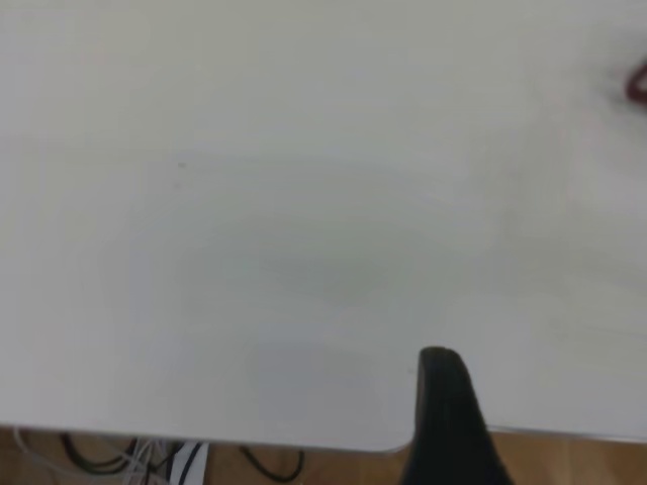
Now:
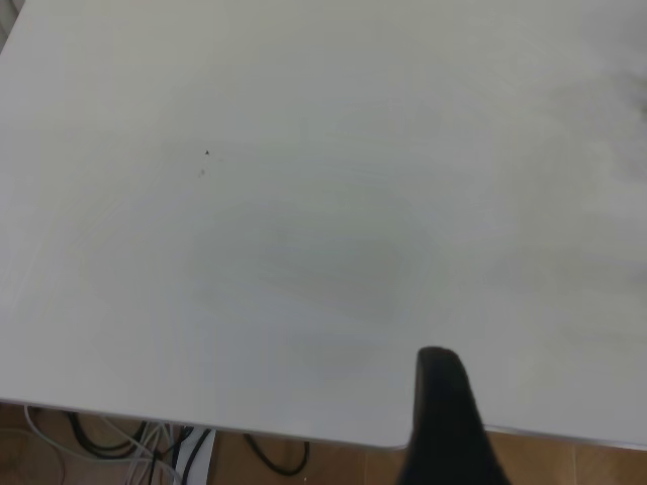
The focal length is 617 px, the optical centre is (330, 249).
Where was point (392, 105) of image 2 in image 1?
[373, 109]
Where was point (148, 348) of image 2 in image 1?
[137, 363]
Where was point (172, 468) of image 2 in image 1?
[166, 480]
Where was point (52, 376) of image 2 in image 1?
[40, 396]
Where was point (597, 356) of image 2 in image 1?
[587, 351]
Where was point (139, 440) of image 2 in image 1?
[131, 454]
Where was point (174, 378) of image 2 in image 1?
[165, 393]
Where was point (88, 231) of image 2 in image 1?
[71, 248]
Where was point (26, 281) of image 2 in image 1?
[10, 301]
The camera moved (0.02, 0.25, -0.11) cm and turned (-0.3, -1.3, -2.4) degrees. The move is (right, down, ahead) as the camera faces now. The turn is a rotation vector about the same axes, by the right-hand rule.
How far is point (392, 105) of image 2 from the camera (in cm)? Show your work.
Match in image 1: (373, 109)
Lens distortion: small
With the camera's turn undone = (373, 109) rotated by (0.3, 1.3, 2.4) degrees = (393, 108)
Parallax in y = 108 − 105 = 3 px, too small to triangulate
Depth by eye ≈ 58.7 cm
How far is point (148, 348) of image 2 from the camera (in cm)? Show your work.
Match in image 1: (137, 363)
Lens distortion: small
With the camera's turn undone = (137, 363) rotated by (0.3, 1.3, 2.4) degrees = (148, 351)
Parallax in y = 351 − 348 = 3 px, too small to triangulate
Depth by eye ≈ 48.5 cm
